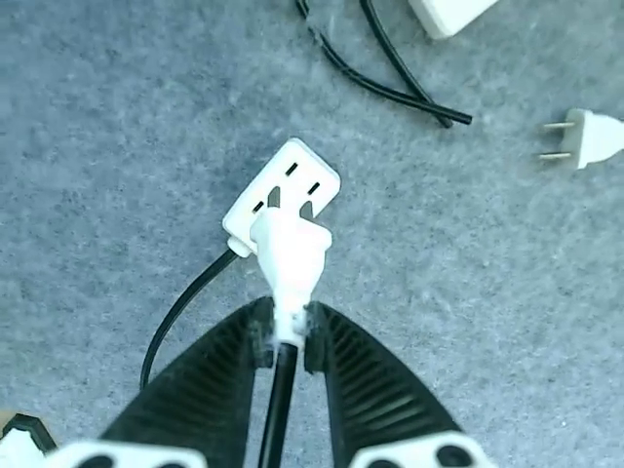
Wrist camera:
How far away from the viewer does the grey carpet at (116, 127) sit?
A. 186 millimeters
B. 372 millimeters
A
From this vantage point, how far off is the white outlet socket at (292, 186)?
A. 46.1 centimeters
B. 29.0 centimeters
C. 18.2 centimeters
C
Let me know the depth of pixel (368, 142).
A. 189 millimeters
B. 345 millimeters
A
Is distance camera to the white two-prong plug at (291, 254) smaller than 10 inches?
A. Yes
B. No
A
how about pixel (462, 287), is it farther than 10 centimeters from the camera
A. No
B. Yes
B
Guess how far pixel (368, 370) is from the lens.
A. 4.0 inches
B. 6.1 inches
A
